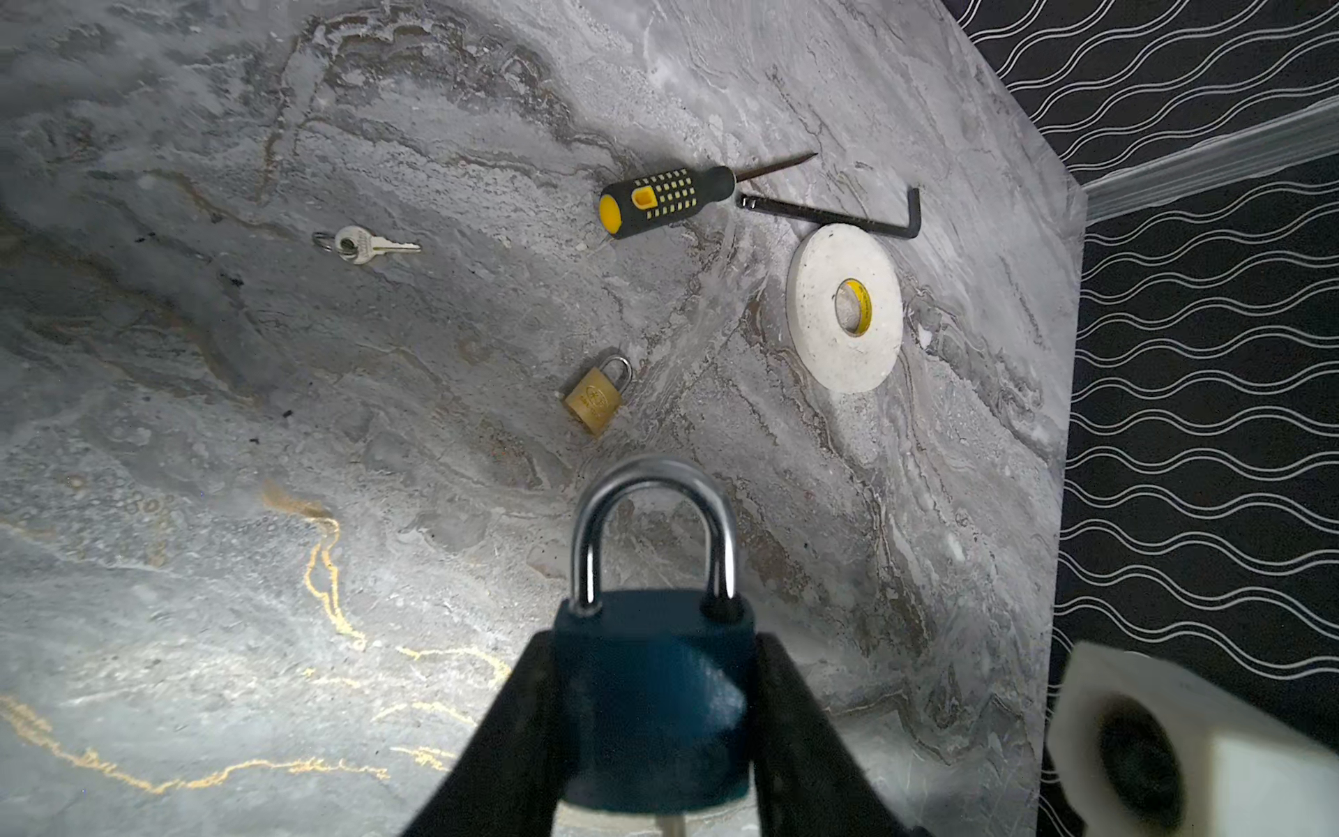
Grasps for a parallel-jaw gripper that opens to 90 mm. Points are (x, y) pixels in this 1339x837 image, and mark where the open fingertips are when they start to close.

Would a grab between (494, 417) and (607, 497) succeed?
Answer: No

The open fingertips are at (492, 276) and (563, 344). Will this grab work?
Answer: No

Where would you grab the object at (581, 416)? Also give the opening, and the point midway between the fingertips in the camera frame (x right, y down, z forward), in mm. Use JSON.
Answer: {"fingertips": [[568, 361], [624, 425]], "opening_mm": 46, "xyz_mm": [-33, 1, 252]}

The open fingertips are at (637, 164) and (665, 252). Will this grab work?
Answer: Yes

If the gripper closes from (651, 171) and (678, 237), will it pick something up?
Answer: Yes

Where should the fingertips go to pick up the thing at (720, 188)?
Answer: [[653, 163], [680, 246]]

